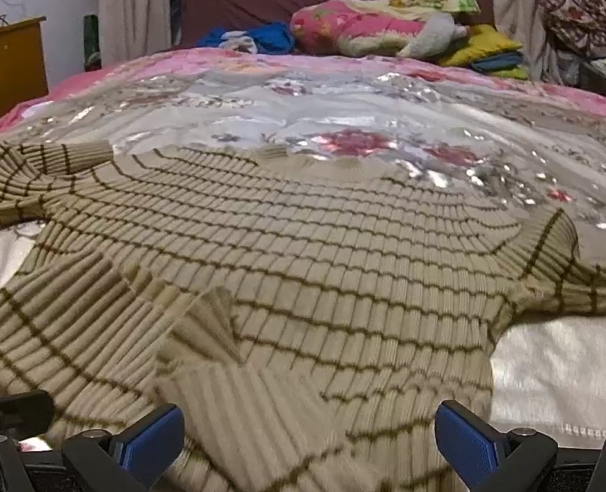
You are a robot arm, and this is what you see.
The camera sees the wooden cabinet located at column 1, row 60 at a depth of 117 centimetres.
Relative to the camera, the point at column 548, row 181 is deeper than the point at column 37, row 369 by 30 centimetres.
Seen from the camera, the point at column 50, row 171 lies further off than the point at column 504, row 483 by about 40 centimetres.
